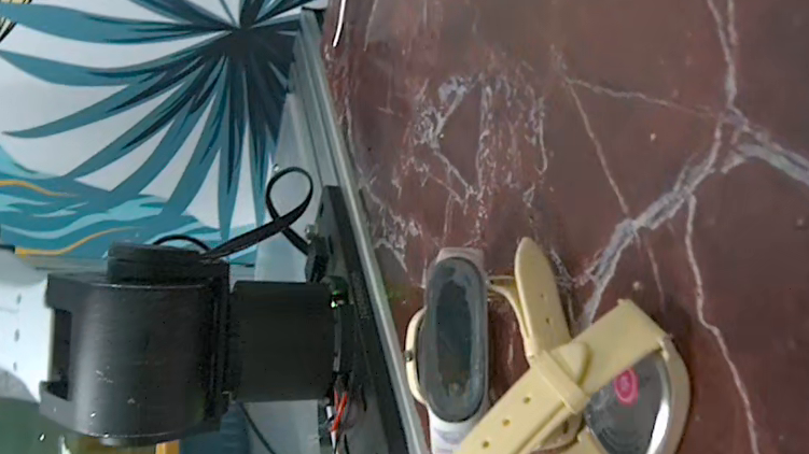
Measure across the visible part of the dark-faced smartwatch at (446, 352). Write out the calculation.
True span ≈ 2.3 cm
Edges: (412, 353), (489, 352)
Span in pixels = √((489 - 412)² + (353 - 352)²) = 77 px
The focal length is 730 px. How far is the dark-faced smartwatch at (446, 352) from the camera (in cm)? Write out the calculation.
Distance from the camera = focal length × true span / span in pixels = 730 × 2.3 / 77 = 21.8 cm
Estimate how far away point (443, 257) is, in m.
0.23
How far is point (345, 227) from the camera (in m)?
0.44
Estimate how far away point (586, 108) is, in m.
0.22
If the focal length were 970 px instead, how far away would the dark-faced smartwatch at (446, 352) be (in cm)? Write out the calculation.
Distance from the camera = focal length × true span / span in pixels = 970 × 2.3 / 77 = 29.0 cm
